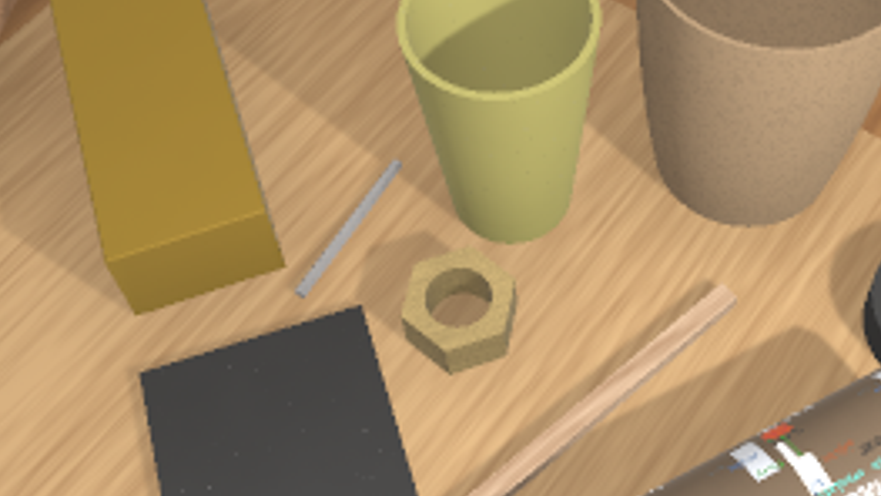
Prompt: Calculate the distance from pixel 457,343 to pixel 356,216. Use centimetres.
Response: approx. 8 cm

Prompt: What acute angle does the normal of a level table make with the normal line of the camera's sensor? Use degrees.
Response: approx. 31 deg

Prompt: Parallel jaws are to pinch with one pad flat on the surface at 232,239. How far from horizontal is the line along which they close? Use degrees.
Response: approx. 1 deg

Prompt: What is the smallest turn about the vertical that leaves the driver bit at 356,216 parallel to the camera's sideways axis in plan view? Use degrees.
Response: approx. 58 deg

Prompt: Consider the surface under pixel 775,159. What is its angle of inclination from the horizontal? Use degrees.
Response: approx. 84 deg

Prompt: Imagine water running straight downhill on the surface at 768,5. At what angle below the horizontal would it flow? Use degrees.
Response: approx. 83 deg

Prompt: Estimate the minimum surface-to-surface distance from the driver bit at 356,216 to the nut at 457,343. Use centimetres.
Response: approx. 4 cm

